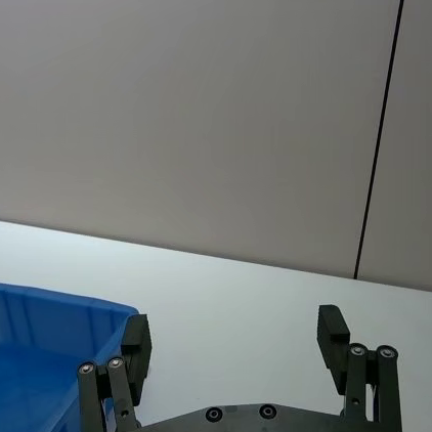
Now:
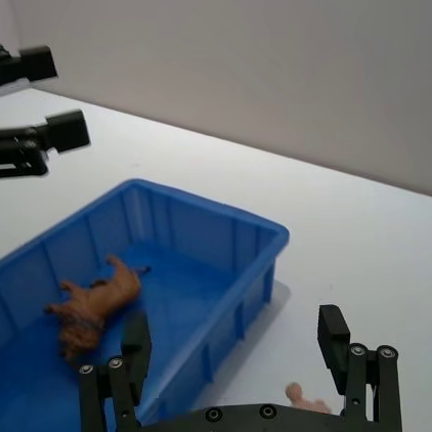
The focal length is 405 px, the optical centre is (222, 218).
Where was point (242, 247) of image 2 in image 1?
[99, 333]
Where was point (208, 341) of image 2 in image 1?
[65, 422]
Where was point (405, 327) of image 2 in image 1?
[249, 379]
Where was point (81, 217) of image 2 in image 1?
out of view
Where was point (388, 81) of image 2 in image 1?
[217, 175]
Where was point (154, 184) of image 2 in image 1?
[8, 286]
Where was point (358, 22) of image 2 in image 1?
[186, 131]
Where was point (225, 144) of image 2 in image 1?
[86, 240]
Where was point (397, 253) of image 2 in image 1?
[241, 317]
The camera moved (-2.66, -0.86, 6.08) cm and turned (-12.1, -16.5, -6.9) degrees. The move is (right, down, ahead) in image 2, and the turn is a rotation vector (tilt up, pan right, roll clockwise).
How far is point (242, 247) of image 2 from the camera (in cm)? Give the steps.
Match in image 1: (99, 333)
Lens distortion: small
Without the rotation = (99, 333) rotated by (12.1, 16.5, 6.9) degrees = (214, 234)
Shift in x = 214 - 242 = -28 px
Pixels from centre = 214 - 222 = -8 px
Depth = (focal length · move right - pixels from centre · move ahead) / shift = (405 · (-2.66) - (-8) · 6.08) / (-28) = (-1077.3 - (-48.64)) / (-28) = -1028.66 / (-28) = 36.7 cm
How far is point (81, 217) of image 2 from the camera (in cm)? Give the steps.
Match in image 1: out of view, so can't triangulate
Depth ≈ 35.5 cm
